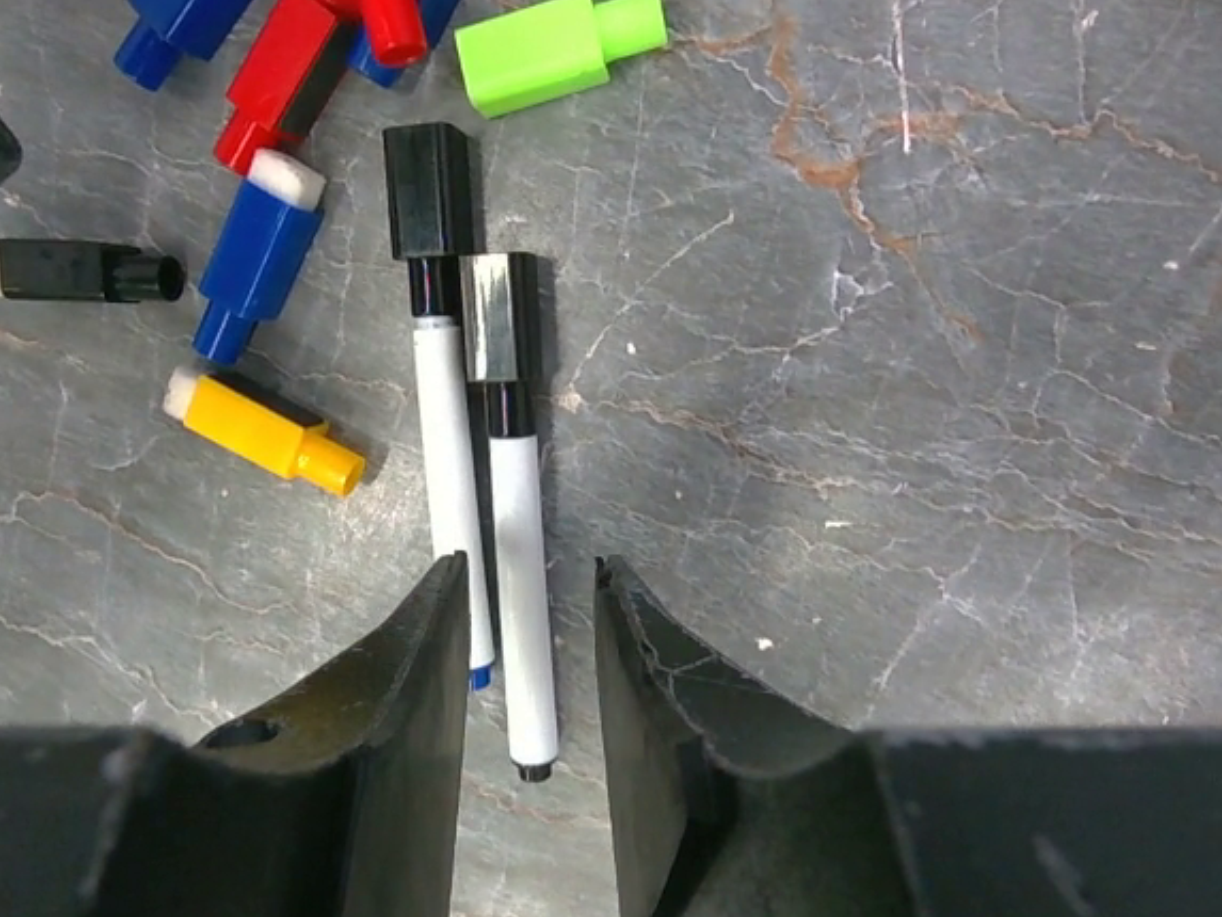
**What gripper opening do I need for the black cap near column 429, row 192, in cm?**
1.5 centimetres.

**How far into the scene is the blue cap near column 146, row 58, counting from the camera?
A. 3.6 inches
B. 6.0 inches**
B

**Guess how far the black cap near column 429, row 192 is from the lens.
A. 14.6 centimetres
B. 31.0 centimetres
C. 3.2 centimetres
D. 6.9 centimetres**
A

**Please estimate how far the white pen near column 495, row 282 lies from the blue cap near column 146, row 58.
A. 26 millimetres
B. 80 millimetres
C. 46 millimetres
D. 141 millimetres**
B

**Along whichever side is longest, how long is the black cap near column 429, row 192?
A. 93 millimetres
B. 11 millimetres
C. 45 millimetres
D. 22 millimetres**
D

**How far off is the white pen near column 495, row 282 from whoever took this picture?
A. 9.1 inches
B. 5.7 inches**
B

